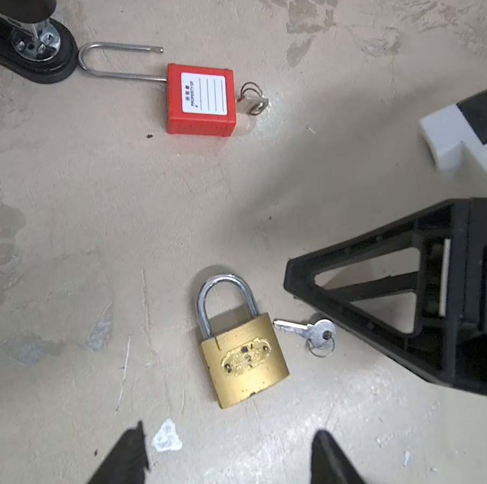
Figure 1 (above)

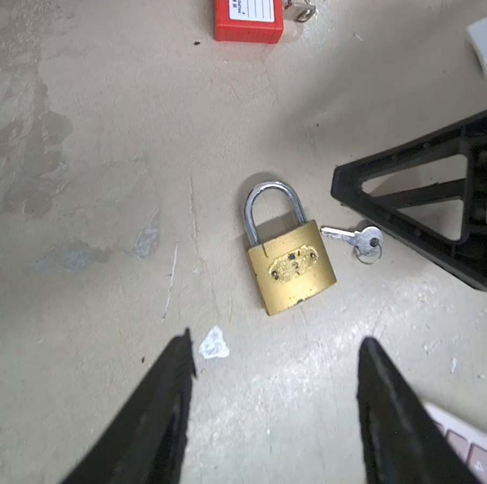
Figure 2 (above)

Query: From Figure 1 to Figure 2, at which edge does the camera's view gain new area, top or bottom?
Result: Bottom.
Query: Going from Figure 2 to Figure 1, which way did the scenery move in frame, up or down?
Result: Down.
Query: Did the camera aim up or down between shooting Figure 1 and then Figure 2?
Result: Down.
